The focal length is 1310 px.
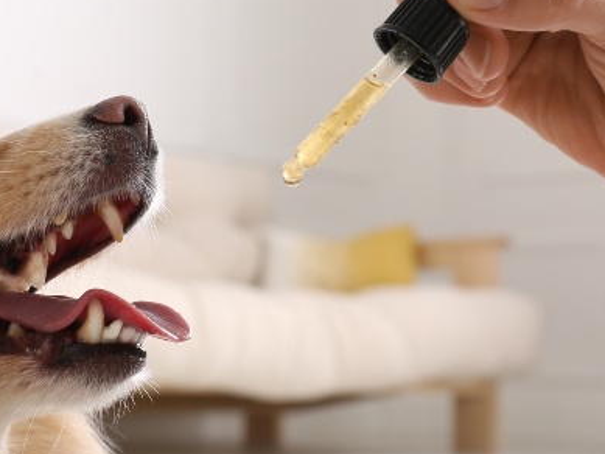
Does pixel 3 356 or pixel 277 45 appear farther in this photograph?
pixel 277 45

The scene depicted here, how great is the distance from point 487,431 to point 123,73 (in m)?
2.27

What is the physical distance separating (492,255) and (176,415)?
1.54 meters

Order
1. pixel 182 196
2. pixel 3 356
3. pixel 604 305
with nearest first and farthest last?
pixel 3 356, pixel 182 196, pixel 604 305

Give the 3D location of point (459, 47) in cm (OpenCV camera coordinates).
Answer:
(16, -18, 139)

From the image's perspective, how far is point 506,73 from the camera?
67.7 inches

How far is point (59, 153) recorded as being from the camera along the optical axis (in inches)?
56.3

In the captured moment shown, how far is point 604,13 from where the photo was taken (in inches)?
55.3

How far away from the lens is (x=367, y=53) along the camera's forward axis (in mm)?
7352

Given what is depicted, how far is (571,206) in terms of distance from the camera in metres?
6.79

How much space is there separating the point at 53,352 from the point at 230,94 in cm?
528

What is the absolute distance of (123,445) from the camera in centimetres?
556

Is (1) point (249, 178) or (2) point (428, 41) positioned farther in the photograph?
(1) point (249, 178)

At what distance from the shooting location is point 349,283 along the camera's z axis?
5.80 m

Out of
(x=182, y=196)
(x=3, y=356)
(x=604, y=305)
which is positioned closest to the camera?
(x=3, y=356)

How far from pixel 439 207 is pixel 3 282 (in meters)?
6.01

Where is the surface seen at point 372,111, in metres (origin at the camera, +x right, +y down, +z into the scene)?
(0.38, -0.64, 7.39)

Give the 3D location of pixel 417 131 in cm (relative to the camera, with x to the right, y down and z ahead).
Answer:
(63, -53, 742)

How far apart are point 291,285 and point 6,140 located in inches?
163

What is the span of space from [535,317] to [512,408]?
1314 mm

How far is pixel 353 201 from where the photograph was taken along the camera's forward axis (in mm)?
7218

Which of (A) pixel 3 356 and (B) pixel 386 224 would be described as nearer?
(A) pixel 3 356

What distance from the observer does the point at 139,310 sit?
1431mm
